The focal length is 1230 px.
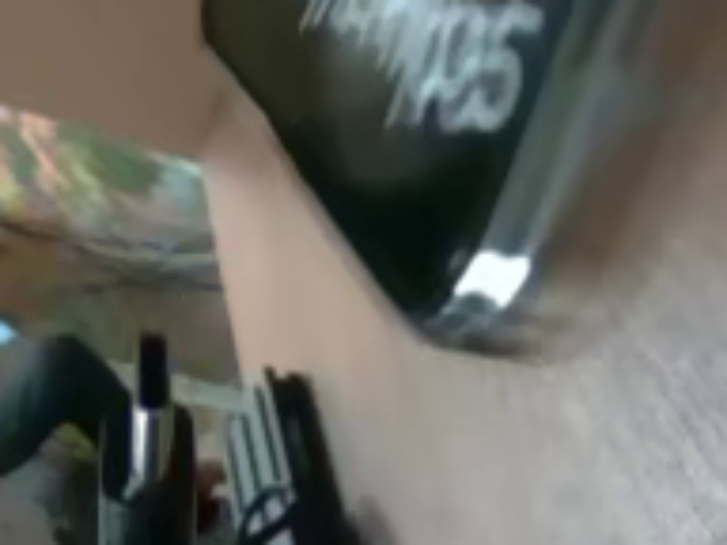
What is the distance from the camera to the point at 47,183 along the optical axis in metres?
2.560

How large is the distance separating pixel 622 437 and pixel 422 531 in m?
0.121

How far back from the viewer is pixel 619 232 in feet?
1.396

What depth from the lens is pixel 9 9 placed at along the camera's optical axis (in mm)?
866

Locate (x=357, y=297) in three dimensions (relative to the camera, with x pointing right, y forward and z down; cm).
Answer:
(-0.5, 59.9, 1.1)

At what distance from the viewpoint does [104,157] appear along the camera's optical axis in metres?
2.567

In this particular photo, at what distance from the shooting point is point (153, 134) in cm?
94.2

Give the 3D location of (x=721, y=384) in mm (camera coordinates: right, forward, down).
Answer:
(98, 366, 30)

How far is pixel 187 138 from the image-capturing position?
949 millimetres

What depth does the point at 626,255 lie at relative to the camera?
41.8 cm

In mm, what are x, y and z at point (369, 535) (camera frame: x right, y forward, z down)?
(0, 534, 110)

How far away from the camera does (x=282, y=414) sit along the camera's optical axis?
24.25 inches

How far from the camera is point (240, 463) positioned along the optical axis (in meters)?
0.640

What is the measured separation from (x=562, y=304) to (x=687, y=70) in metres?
0.091
